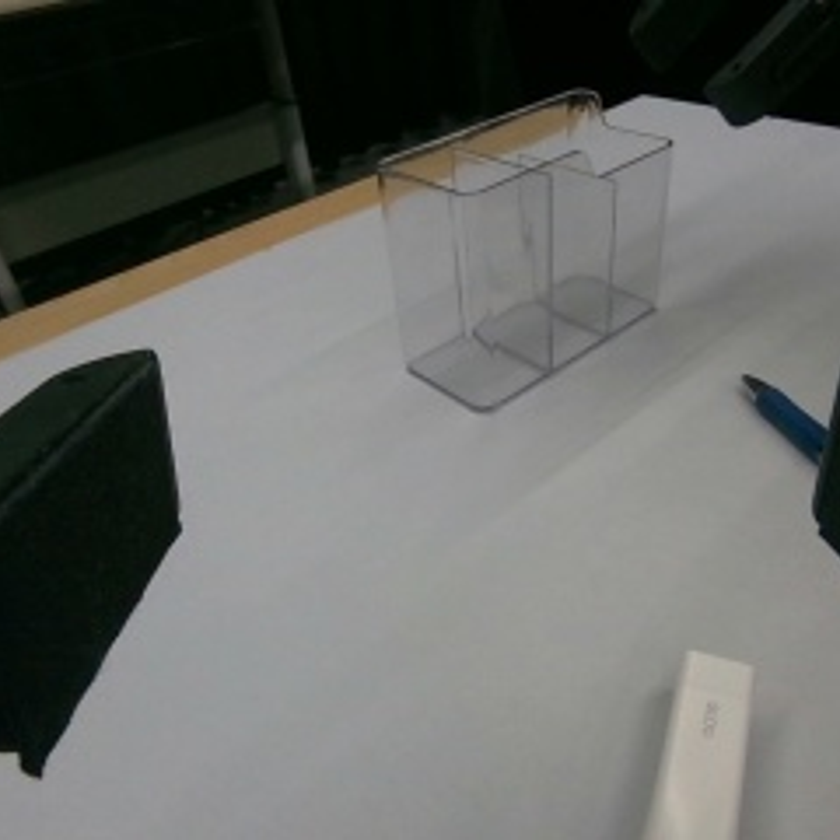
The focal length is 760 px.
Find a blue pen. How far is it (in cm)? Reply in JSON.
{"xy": [778, 411], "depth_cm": 30.6}
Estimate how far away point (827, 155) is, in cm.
53.3
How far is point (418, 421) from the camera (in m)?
0.34
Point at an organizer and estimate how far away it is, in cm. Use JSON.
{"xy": [526, 201], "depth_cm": 29.5}
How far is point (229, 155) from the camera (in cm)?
187.4
